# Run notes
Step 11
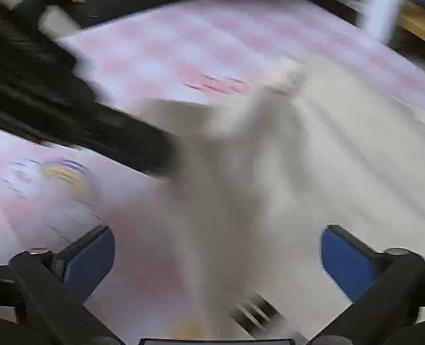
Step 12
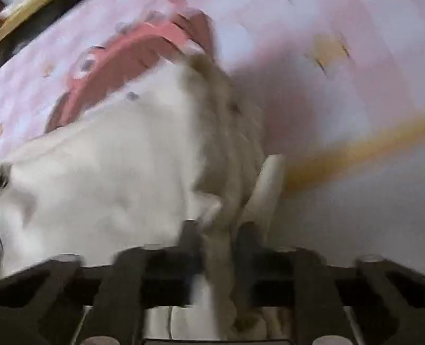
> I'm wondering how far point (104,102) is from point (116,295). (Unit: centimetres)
26.6 cm
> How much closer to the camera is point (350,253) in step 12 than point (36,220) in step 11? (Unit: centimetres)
7.3 cm
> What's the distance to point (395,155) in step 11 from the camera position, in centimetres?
33.2 cm
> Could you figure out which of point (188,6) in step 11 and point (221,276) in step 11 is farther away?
point (188,6) in step 11
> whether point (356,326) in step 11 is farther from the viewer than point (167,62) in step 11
no
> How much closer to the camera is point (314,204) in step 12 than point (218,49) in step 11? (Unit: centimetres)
21.1 cm
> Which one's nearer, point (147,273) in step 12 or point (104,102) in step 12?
point (147,273) in step 12
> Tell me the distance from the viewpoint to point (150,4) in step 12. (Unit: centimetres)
34.9 cm
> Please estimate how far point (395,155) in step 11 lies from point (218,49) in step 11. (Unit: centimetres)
20.5 cm
